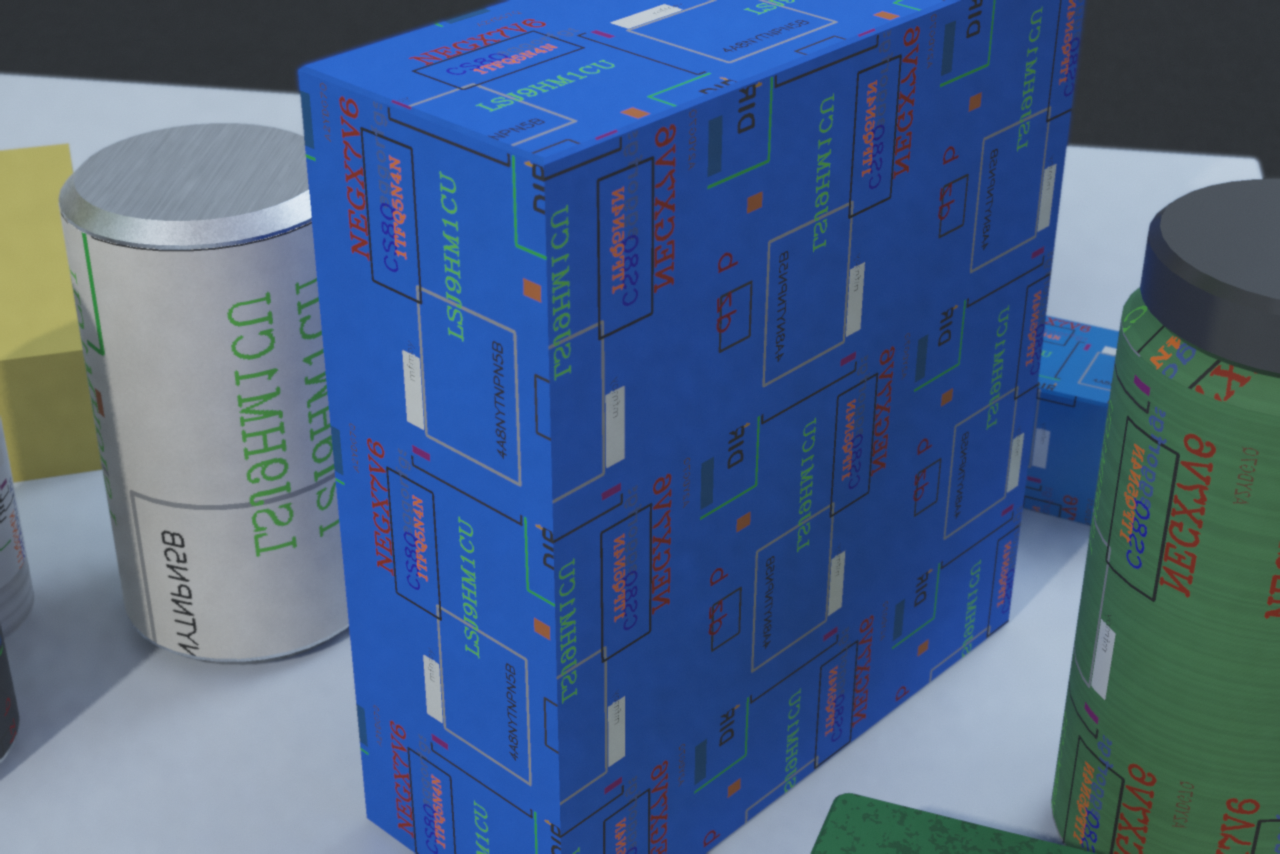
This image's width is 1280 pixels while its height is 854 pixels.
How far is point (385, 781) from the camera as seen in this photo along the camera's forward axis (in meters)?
0.423

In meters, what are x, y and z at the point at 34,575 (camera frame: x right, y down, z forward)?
(-0.163, 0.040, 0.519)

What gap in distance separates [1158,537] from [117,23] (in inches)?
113.01

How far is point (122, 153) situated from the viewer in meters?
0.457

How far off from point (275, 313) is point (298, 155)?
43 mm

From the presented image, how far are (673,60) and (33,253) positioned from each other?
1.043 ft

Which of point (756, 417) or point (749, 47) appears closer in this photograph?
point (749, 47)

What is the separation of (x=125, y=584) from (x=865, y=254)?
0.214 m

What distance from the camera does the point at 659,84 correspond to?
33.8cm

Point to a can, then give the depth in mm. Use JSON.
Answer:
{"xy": [210, 388], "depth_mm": 441}

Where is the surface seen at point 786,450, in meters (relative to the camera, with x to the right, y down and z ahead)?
(0.030, 0.005, 0.392)

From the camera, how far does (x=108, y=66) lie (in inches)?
111.92

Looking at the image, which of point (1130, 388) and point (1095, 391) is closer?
point (1130, 388)

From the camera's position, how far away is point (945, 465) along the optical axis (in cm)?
44.5

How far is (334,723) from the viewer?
466 mm

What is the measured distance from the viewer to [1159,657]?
0.376 meters

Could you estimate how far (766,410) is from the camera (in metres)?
0.382

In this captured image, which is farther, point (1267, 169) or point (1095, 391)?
point (1267, 169)
